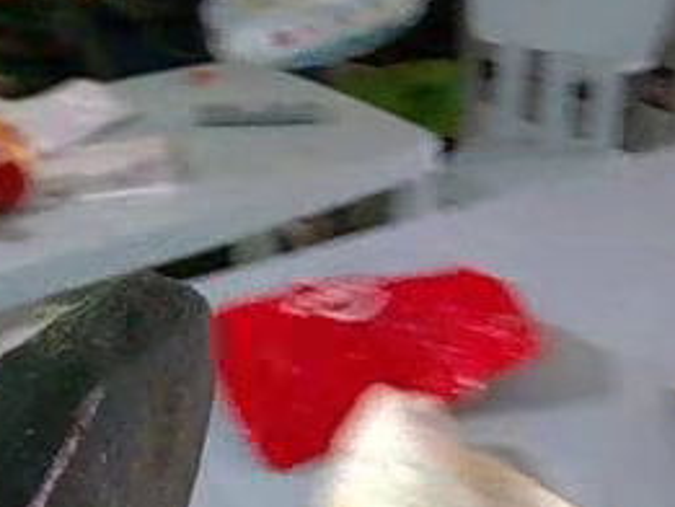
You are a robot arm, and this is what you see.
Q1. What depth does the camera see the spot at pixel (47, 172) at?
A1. 1262 millimeters.

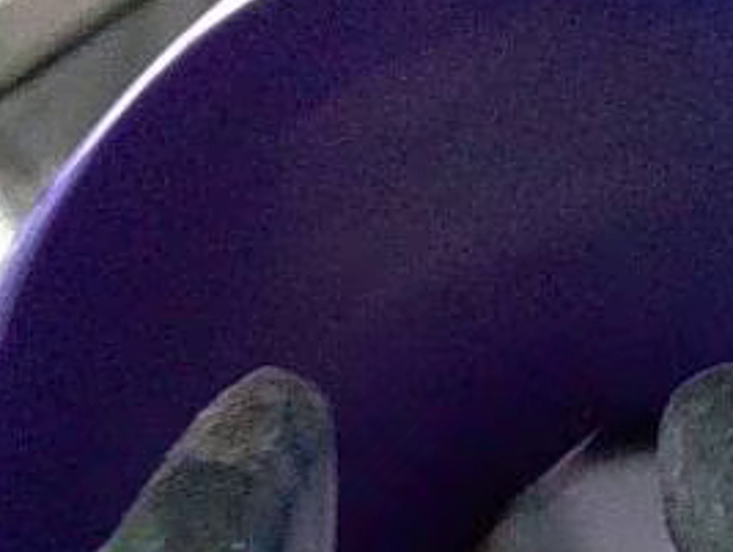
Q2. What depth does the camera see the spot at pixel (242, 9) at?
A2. 266 millimeters.

